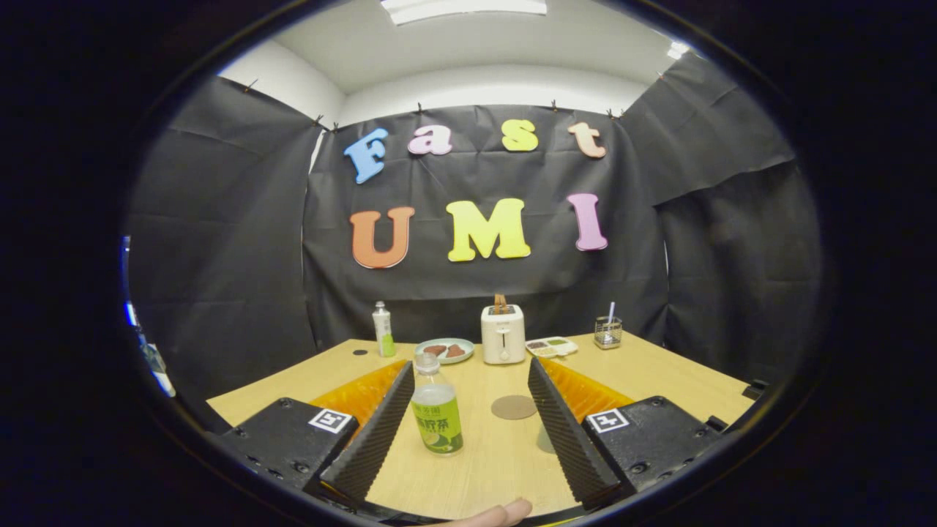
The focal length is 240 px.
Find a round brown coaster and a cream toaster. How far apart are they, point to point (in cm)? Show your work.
Round brown coaster: pixel (515, 407), depth ~ 37.3 cm
Cream toaster: pixel (502, 315), depth ~ 62.8 cm
Difference in the image plane ~ 15.8 cm
Depth difference = 62.8 - 37.3 = 25.5 cm
Total distance = sqrt(difference in the image plane**2 + depth difference**2) = sqrt(15.8**2 + 25.5**2) = 30.0 cm
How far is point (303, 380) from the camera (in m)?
0.409
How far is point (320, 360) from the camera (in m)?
0.569
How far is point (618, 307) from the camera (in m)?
0.918
